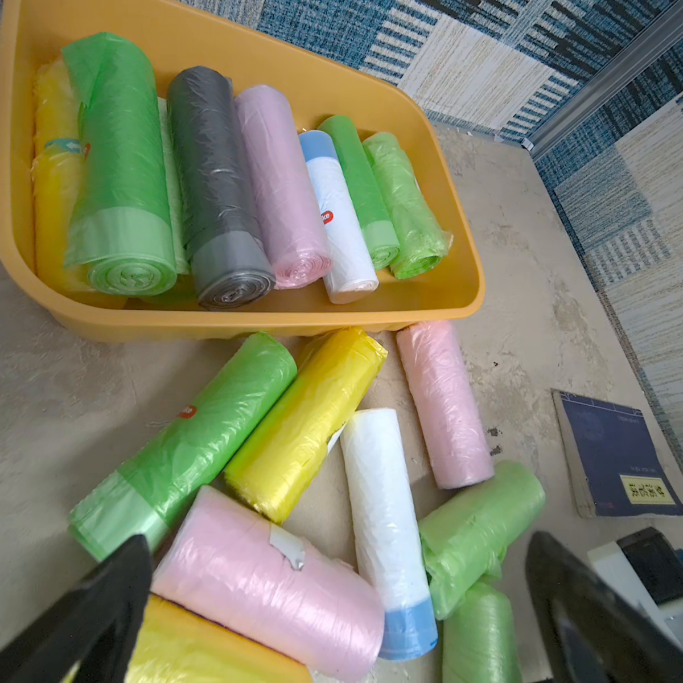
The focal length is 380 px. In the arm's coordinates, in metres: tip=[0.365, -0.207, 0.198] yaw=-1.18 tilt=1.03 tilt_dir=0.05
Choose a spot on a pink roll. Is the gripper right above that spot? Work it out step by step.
Pink roll: at (243, 572)
Going straight down, the gripper lands at: (219, 545)
Offset right in the picture ~ 0.013 m
Offset up in the picture ~ -0.012 m
Picture right, in the arm's axes = (cos(yaw), sin(yaw)) = (cos(-1.18), sin(-1.18)) = (0.381, -0.925)
Picture up, in the arm's axes = (-sin(yaw), cos(yaw)) = (0.925, 0.381)
Move = offset right * picture right + offset up * picture up = 0.013 * (0.381, -0.925) + (-0.012) * (0.925, 0.381) = (-0.006, -0.017) m
Target = tip + move = (0.365, -0.207) + (-0.006, -0.017) = (0.359, -0.224) m
Length of the move = sqrt((-0.006)**2 + (-0.017)**2) = 0.018 m
Lined up (within 0.02 m)? 0.018 < 0.02, so yes
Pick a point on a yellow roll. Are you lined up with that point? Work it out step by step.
Yellow roll: at (270, 473)
Going straight down, the gripper lands at: (219, 545)
Offset right in the picture ~ 0.025 m
Offset up in the picture ~ 0.035 m
Picture right, in the arm's axes = (cos(yaw), sin(yaw)) = (cos(-1.18), sin(-1.18)) = (0.381, -0.925)
Picture up, in the arm's axes = (-sin(yaw), cos(yaw)) = (0.925, 0.381)
Move = offset right * picture right + offset up * picture up = 0.025 * (0.381, -0.925) + 0.035 * (0.925, 0.381) = (0.042, -0.010) m
Target = tip + move = (0.365, -0.207) + (0.042, -0.010) = (0.407, -0.217) m
Length of the move = sqrt(0.042**2 + (-0.010)**2) = 0.043 m
Lined up (within 0.02 m)? 0.043 >= 0.02, so no
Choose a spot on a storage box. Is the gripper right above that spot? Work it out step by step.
Storage box: at (182, 36)
Going straight down, the gripper lands at: (219, 545)
Offset right in the picture ~ -0.079 m
Offset up in the picture ~ 0.327 m
Picture right, in the arm's axes = (cos(yaw), sin(yaw)) = (cos(-1.18), sin(-1.18)) = (0.381, -0.925)
Picture up, in the arm's axes = (-sin(yaw), cos(yaw)) = (0.925, 0.381)
Move = offset right * picture right + offset up * picture up = -0.079 * (0.381, -0.925) + 0.327 * (0.925, 0.381) = (0.272, 0.198) m
Target = tip + move = (0.365, -0.207) + (0.272, 0.198) = (0.637, -0.009) m
Length of the move = sqrt(0.272**2 + 0.198**2) = 0.336 m
Lined up (within 0.02 m)? 0.336 >= 0.02, so no
